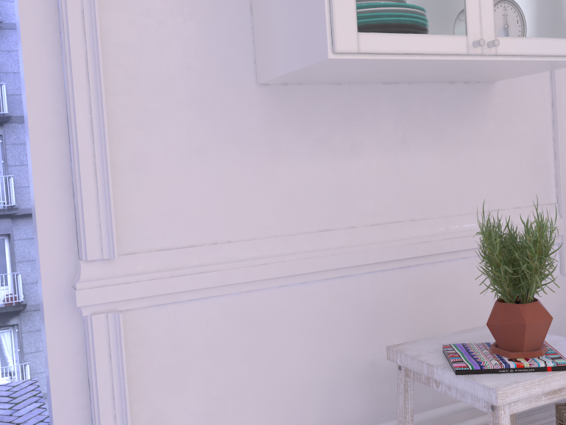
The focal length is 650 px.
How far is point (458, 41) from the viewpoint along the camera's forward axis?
1498 millimetres

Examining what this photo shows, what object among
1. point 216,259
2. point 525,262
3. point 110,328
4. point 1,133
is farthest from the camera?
point 1,133

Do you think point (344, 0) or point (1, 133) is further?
point (1, 133)

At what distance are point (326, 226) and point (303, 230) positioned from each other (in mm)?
71

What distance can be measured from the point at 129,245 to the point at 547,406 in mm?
1512

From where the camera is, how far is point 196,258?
1.66m

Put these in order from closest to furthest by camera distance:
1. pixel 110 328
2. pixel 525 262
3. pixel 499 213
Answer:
pixel 525 262 < pixel 110 328 < pixel 499 213

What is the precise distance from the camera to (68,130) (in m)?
1.56

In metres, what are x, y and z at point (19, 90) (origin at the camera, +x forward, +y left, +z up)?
(4.55, 1.85, 0.85)

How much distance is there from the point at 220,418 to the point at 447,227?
0.87 meters

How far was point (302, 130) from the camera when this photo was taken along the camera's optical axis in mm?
1778

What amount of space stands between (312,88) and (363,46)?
0.41m

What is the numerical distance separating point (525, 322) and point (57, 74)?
122cm

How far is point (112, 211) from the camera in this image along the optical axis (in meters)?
1.52

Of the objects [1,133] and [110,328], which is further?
[1,133]

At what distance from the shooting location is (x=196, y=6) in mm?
1636

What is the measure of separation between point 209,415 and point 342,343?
0.42 metres

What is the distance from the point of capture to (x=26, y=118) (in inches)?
61.5

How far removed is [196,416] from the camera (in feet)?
5.51

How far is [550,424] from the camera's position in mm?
2202

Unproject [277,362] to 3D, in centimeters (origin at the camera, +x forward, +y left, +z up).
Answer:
(177, 2, -40)

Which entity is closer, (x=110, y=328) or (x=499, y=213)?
(x=110, y=328)

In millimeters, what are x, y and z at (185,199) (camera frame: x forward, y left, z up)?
(1644, 245, 32)
